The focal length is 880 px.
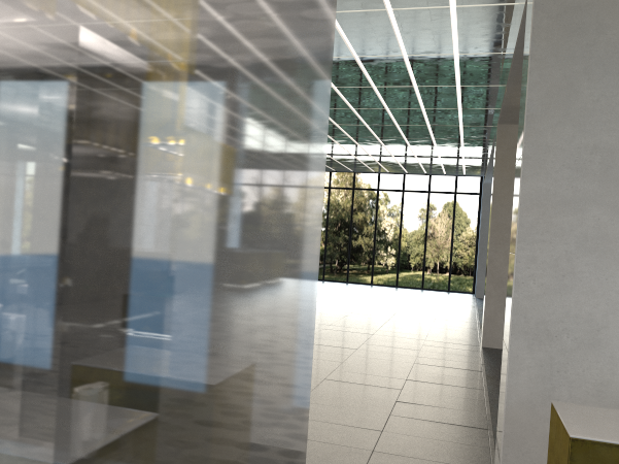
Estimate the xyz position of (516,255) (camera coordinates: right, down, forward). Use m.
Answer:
(1.96, 0.23, 10.04)

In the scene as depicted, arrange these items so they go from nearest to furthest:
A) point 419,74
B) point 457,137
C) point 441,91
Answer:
point 419,74, point 441,91, point 457,137

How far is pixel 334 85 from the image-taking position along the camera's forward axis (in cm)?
2153

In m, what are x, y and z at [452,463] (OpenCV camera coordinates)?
(1.47, 2.55, 10.73)

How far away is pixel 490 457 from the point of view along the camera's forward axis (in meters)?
11.3

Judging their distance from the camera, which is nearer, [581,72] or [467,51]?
[581,72]

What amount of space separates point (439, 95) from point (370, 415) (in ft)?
38.0

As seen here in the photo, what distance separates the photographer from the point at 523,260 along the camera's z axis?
32.9 ft

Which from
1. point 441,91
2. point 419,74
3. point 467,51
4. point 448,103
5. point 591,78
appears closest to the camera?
point 591,78

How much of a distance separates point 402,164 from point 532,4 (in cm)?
3350

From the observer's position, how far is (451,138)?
32.1m

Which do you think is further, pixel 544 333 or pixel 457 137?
pixel 457 137

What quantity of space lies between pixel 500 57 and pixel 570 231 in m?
8.80

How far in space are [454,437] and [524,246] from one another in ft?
10.7

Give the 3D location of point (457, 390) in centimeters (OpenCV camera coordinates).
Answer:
(229, 263, 1619)

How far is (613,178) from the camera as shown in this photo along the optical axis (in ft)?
32.6

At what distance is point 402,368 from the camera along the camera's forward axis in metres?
18.2

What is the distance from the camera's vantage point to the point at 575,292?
32.7ft

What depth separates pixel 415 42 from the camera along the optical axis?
16.8 metres

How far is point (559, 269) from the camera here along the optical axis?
9982 mm

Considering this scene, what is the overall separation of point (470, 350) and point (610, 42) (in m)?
13.5

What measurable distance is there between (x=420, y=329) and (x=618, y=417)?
61.7 ft

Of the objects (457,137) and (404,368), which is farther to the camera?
(457,137)
